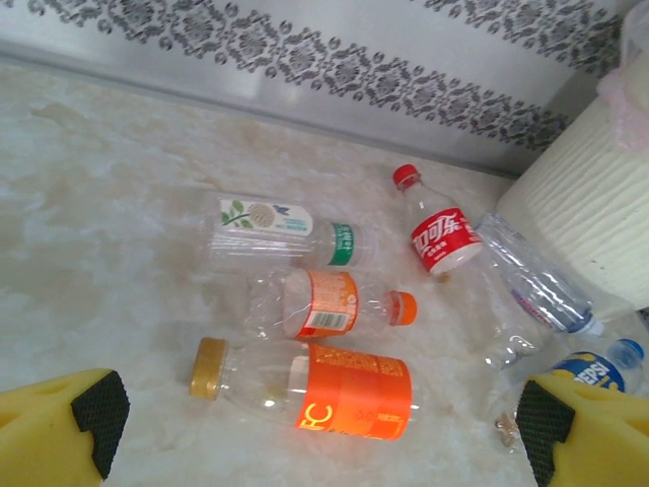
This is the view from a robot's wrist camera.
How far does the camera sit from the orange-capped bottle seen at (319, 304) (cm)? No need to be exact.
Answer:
30 cm.
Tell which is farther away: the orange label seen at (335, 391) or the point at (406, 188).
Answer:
The point at (406, 188).
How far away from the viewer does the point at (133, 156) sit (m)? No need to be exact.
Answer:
0.38 m.
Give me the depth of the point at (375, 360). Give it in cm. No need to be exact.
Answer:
28 cm.
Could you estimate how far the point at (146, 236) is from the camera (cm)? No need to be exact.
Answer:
34 cm.
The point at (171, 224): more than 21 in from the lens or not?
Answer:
Nope.
